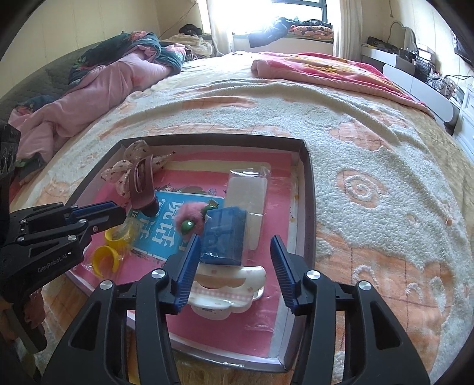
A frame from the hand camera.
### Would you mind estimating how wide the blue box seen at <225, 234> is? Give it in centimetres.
3.2 cm

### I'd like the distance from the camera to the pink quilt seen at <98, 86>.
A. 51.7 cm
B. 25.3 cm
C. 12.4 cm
A

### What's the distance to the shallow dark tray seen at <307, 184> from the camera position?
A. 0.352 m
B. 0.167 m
B

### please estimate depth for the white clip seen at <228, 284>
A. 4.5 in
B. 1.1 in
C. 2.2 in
A

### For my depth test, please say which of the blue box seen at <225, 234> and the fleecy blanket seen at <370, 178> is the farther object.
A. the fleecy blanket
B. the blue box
A

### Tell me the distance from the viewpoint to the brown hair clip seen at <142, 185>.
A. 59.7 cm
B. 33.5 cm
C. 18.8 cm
C

